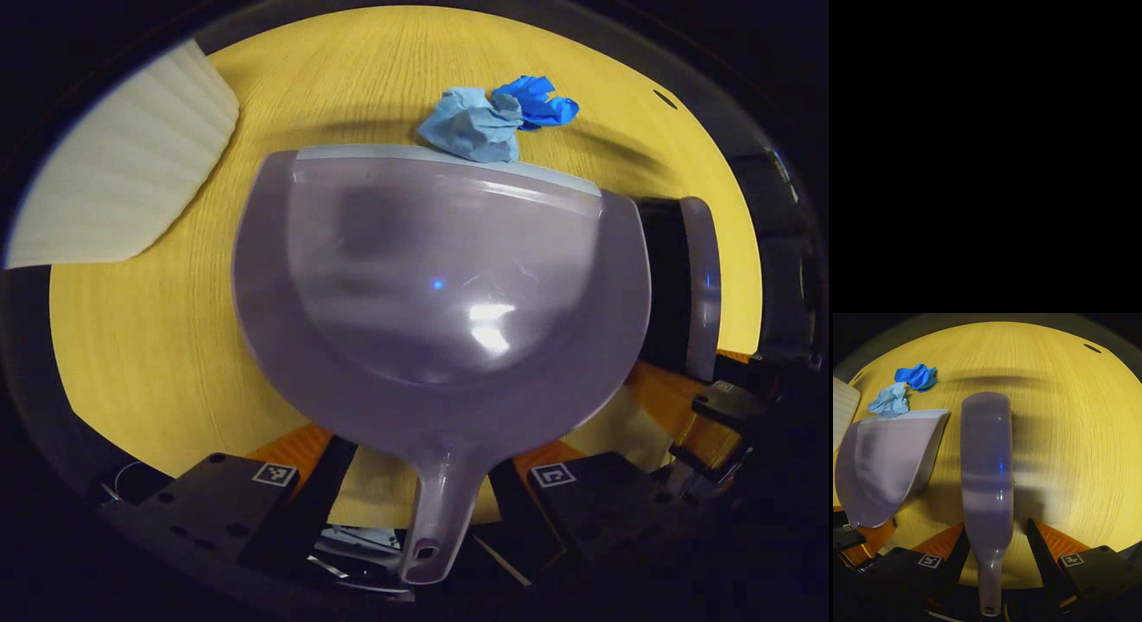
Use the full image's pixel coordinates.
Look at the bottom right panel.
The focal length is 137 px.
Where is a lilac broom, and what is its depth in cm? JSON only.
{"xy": [986, 463], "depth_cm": 8.5}
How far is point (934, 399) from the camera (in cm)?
14.0
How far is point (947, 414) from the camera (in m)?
0.134
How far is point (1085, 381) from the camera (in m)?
0.114
